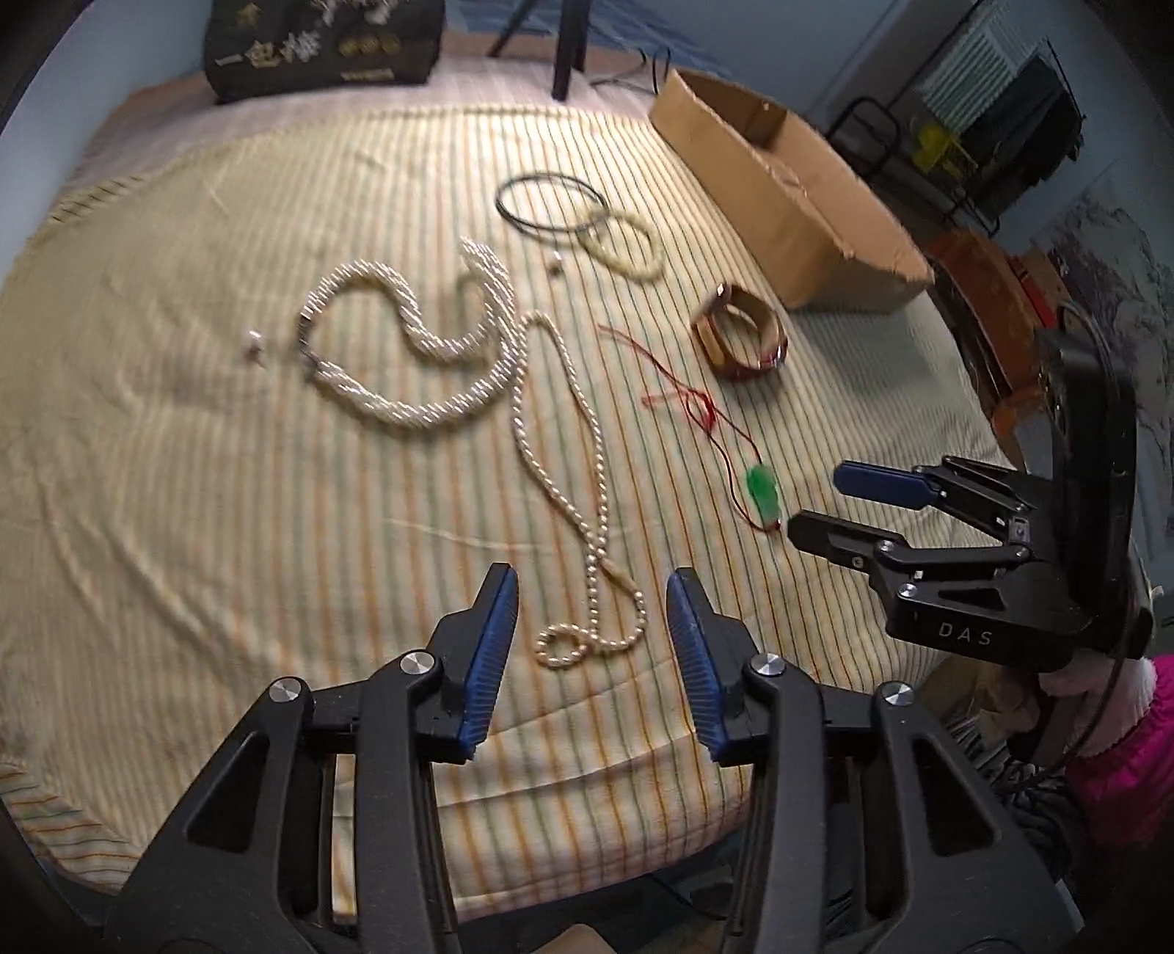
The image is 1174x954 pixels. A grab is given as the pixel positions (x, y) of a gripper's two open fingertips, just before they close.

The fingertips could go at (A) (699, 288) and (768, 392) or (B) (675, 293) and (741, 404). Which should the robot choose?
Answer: A

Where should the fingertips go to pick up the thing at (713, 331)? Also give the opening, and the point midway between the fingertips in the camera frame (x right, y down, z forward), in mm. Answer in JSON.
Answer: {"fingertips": [[690, 290], [785, 385]], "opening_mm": 77, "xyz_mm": [86, -73, 242]}

